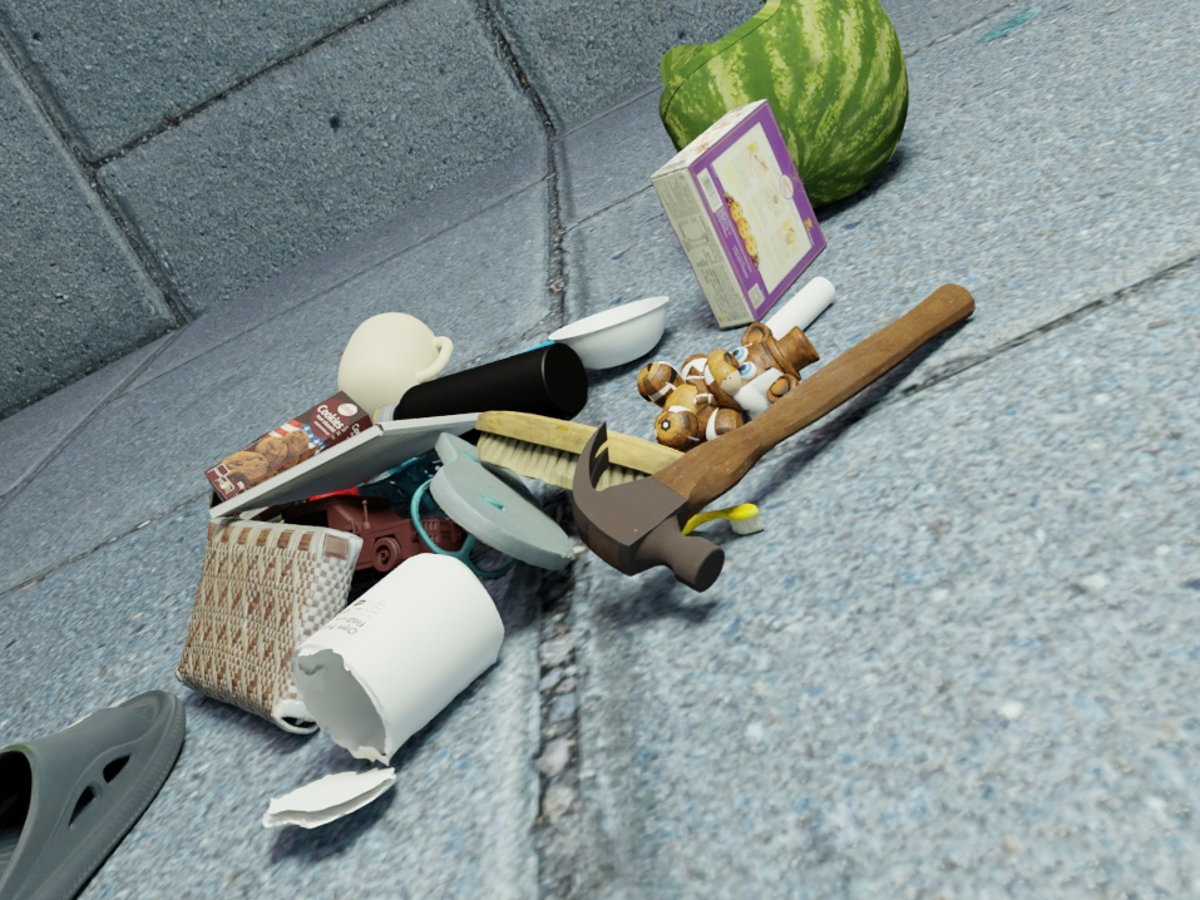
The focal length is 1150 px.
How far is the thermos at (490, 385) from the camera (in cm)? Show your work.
Edge pixels: (400, 398), (587, 398)
Actual size across the line of sight ≈ 16.6 cm
Size in pixels = 587 − 400 = 187 px
Depth = focal length × actual size / size in pixels = 1150 × 16.6 / 187 = 102.1 cm
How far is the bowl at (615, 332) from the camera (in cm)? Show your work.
Edge pixels: (548, 336), (668, 298)
Actual size across the line of sight ≈ 11.0 cm
Size in pixels = √((668 − 548)² + (336 − 298)²) = 126 px
Depth = focal length × actual size / size in pixels = 1150 × 11.0 / 126 = 100.4 cm
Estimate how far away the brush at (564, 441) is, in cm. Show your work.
Edge pixels: (478, 417), (681, 457)
Actual size across the line of sight ≈ 13.5 cm
Size in pixels = √((681 − 478)² + (457 − 417)²) = 207 px
Depth = focal length × actual size / size in pixels = 1150 × 13.5 / 207 = 75.0 cm
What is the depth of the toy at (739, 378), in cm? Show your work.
Edge pixels: (655, 419), (819, 356)
Actual size across the line of sight ≈ 11.7 cm
Size in pixels = √((819 − 655)² + (419 − 356)²) = 176 px
Depth = focal length × actual size / size in pixels = 1150 × 11.7 / 176 = 76.4 cm
